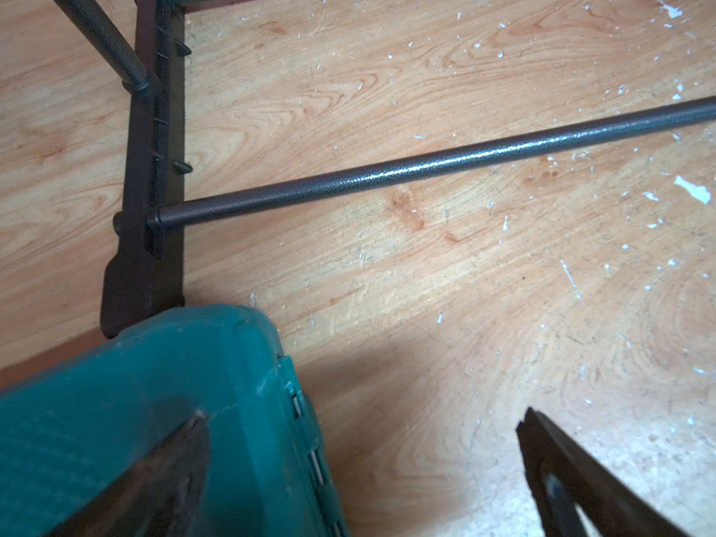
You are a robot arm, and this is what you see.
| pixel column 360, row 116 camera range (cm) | 20.6 |
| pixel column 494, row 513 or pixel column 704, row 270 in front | pixel column 494, row 513 |
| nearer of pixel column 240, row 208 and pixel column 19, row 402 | pixel column 19, row 402 |
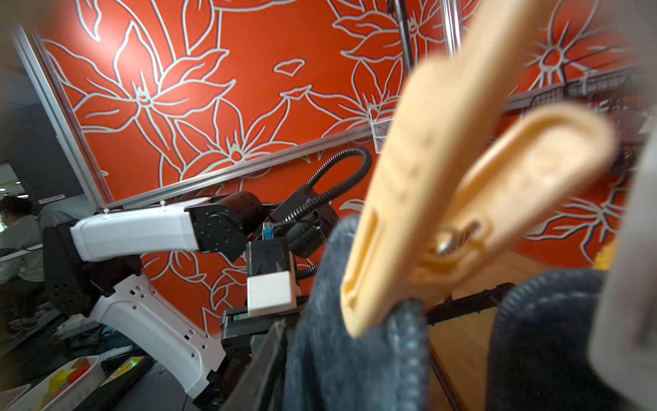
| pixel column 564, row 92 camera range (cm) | 44.0 |
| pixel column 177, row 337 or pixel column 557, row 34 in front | pixel column 177, row 337 |
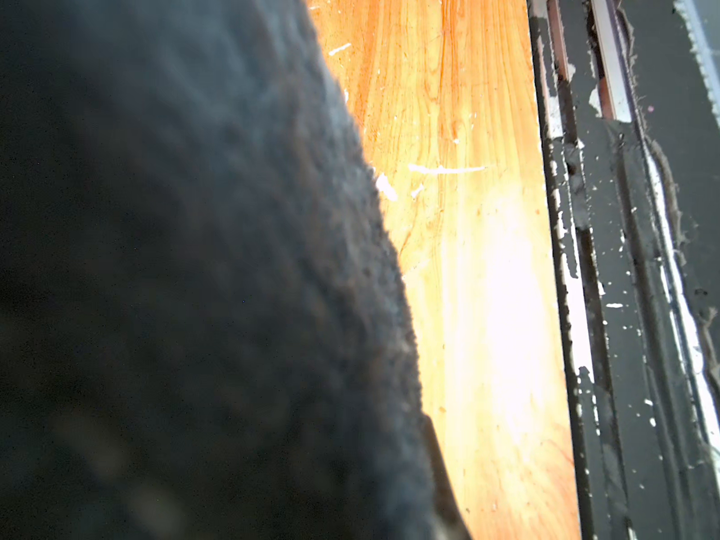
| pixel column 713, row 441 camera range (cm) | 13.6 |
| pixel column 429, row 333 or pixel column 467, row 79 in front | pixel column 429, row 333 |
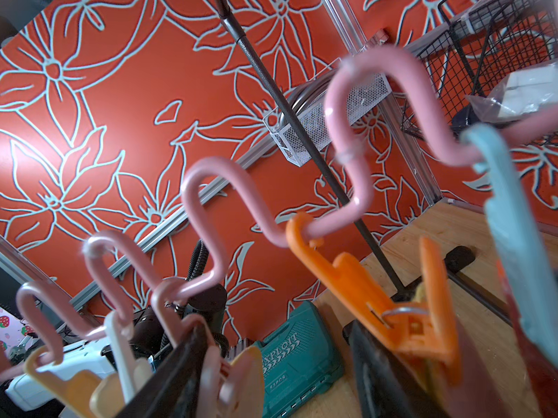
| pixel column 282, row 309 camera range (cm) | 76.7 |
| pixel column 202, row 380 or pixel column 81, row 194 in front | pixel column 202, row 380 |
